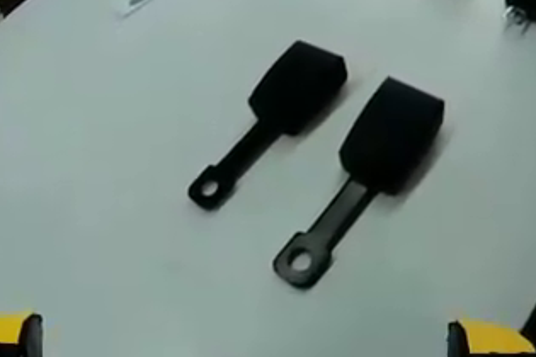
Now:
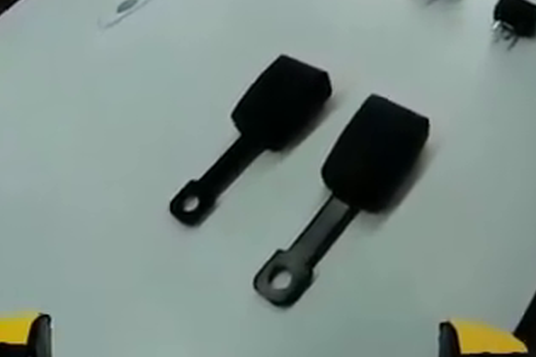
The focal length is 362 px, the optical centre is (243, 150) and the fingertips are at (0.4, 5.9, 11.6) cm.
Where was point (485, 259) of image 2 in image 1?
[499, 244]
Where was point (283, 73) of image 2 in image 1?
[299, 59]
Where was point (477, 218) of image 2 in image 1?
[492, 201]
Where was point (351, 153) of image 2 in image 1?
[368, 136]
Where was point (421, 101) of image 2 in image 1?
[436, 84]
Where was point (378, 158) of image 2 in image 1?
[395, 141]
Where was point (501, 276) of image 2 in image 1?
[514, 262]
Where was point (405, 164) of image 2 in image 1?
[422, 145]
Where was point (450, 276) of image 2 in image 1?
[464, 261]
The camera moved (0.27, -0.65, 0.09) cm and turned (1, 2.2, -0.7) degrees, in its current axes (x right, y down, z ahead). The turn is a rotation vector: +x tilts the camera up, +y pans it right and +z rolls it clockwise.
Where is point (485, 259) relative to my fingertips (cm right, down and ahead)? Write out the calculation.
Match in image 1: (499, 244)
Lens distortion: too large to triangulate
Depth by eye ≈ 18.6 cm
Right of the camera ≈ 15.4 cm
Down from the camera ≈ 6.9 cm
From the fingertips = (right, down, depth) - fingertips = (15.4, 6.9, 18.6) - (0.4, 5.9, 11.6) = (15.0, 1.0, 7.0) cm
Is that point where the fingertips would close? no
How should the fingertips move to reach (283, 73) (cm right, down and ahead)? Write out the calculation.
Match in image 1: (299, 59)
Lens distortion: small
With the camera's turn undone = (299, 59) rotated by (-1, -2.2, 0.7) degrees = (286, 67)
Disparity in y = 67 - 73 = -6 px, too small to triangulate
Depth by eye ≈ 28.5 cm
Right of the camera = (x - centre x) × depth / focal length = (283 - 243) × 28.5 / 362 = 3.1 cm
Down from the camera = (y - centre y) × depth / focal length = (73 - 150) × 28.5 / 362 = -6.1 cm
From the fingertips = (right, down, depth) - fingertips = (3.1, -6.1, 28.5) - (0.4, 5.9, 11.6) = (2.7, -12.0, 16.9) cm
Is that point where the fingertips would close? no
